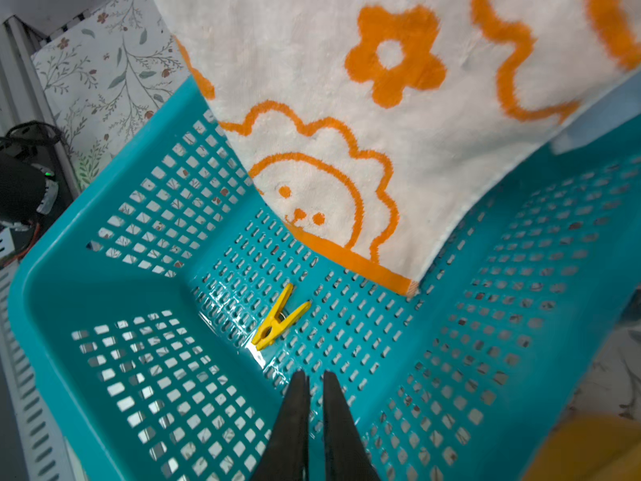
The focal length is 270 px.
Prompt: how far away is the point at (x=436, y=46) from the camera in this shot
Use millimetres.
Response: roughly 95 millimetres

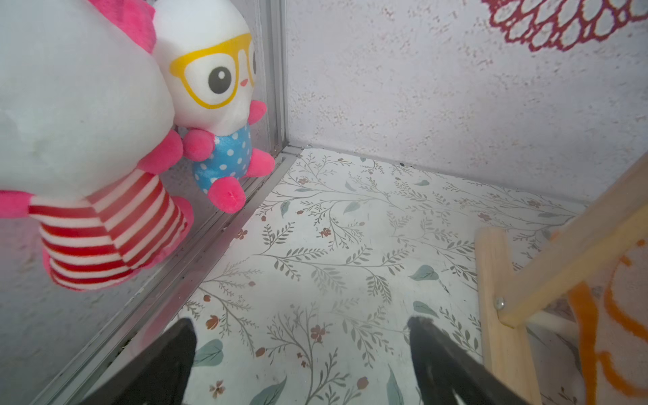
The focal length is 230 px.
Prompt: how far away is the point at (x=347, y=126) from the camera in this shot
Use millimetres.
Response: roughly 436 millimetres

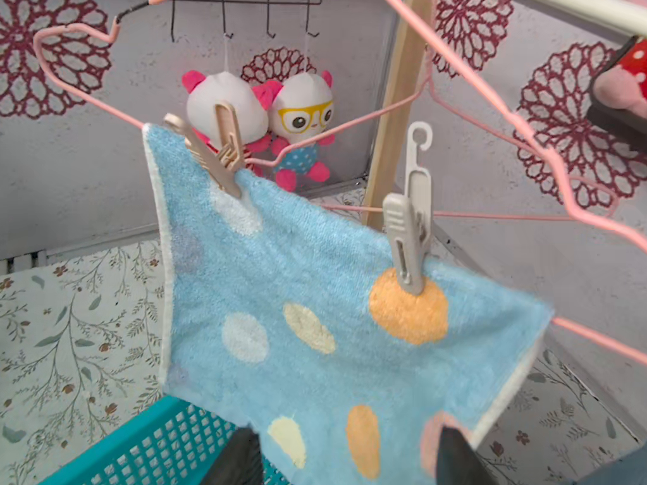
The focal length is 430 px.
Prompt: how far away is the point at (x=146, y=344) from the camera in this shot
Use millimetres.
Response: roughly 570 millimetres

